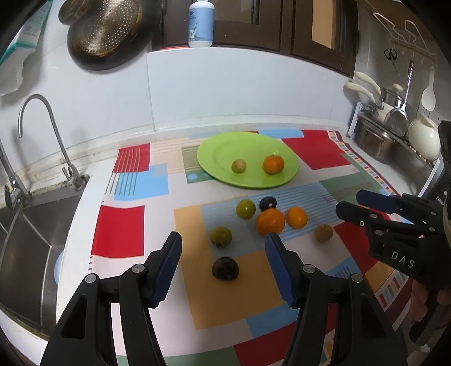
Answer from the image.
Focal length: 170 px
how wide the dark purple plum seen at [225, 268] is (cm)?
Roughly 3 cm.

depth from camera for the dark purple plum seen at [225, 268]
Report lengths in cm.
It's 17 cm away.

